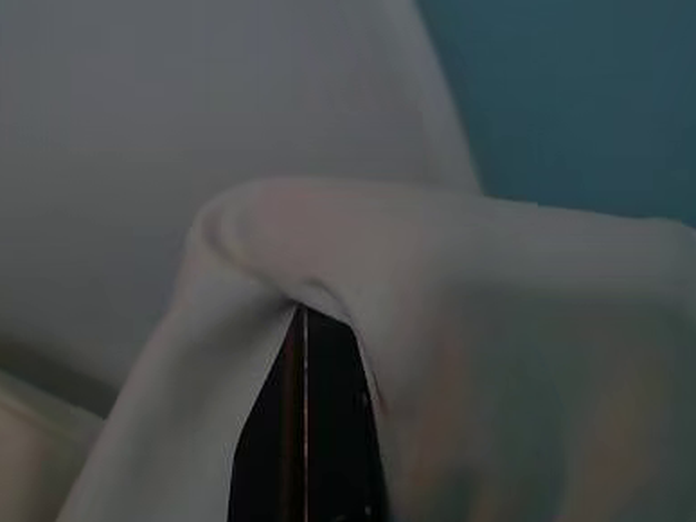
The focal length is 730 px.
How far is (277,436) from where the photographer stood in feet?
0.273

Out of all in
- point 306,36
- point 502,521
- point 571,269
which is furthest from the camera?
point 306,36

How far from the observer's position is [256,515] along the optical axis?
78 mm

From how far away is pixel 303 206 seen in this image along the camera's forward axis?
110 mm

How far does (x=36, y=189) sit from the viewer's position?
0.364 metres

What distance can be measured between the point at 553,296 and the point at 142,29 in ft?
0.924

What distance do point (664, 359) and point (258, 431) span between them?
5.5 cm

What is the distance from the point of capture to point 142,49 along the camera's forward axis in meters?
0.333

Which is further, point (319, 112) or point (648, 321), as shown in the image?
point (319, 112)

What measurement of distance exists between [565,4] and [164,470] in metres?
0.301

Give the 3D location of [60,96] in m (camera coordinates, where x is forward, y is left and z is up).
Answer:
(0.343, 0.140, 0.080)

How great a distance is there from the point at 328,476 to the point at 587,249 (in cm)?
5.4

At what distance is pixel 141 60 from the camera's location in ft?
1.099

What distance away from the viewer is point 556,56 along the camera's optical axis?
0.356m

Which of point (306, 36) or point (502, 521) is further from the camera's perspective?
point (306, 36)

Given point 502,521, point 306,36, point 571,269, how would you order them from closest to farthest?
point 502,521, point 571,269, point 306,36

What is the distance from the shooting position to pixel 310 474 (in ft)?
0.252

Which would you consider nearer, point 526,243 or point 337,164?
point 526,243

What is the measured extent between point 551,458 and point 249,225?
5.3 centimetres

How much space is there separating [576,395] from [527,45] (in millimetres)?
295

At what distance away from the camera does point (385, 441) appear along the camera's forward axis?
0.280 feet

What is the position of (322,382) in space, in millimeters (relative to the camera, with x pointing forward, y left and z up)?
(88, 3, -14)

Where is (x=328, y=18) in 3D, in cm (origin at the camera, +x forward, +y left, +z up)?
(32.2, 0.9, 10.9)
